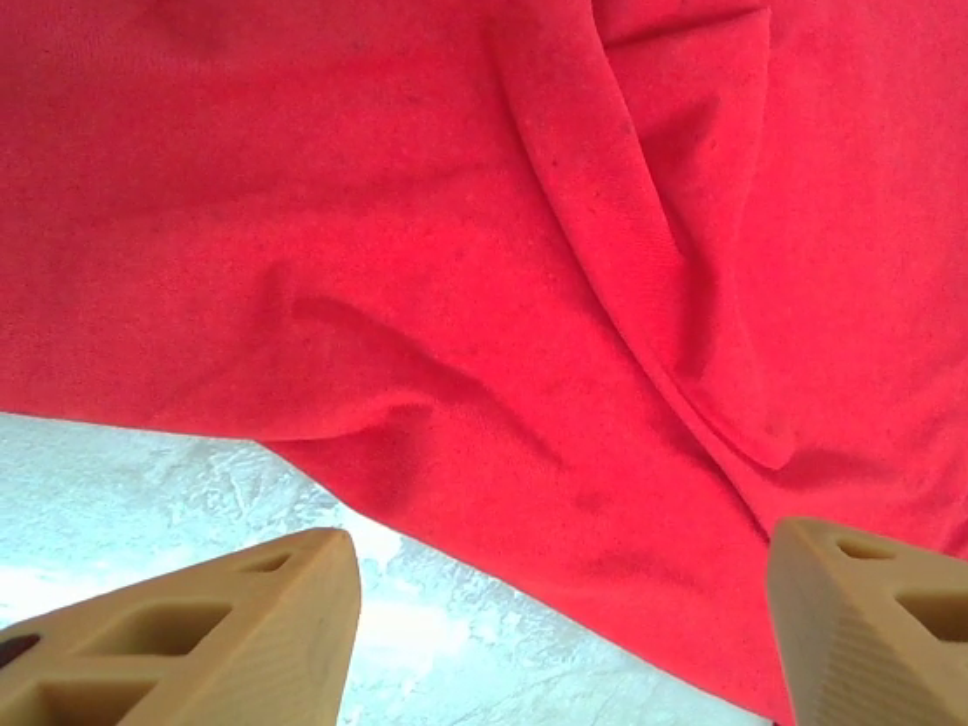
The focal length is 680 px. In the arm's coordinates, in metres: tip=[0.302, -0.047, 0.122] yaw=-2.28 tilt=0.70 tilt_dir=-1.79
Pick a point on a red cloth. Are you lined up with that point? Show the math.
Red cloth: pixel (618, 229)
Spot straight below the gripper: (321, 388)
Offset right in the image ≈ 0.092 m
Offset up in the image ≈ 0.039 m
Image right, in the arm's axes = (cos(yaw), sin(yaw)) = (cos(-2.28), sin(-2.28)) = (-0.651, -0.759)
Image up, in the arm's axes = (-sin(yaw), cos(yaw)) = (0.759, -0.651)
Move = offset right × image right + offset up × image up = 0.092 × (-0.651, -0.759) + 0.039 × (0.759, -0.651) = (-0.030, -0.095) m
New position = tip + move = (0.302, -0.047) + (-0.030, -0.095) = (0.272, -0.142) m
Distance to move = √((-0.030)² + (-0.095)²) = 0.100 m
Lined up (within 0.02 m)? 0.100 ≥ 0.02, so no
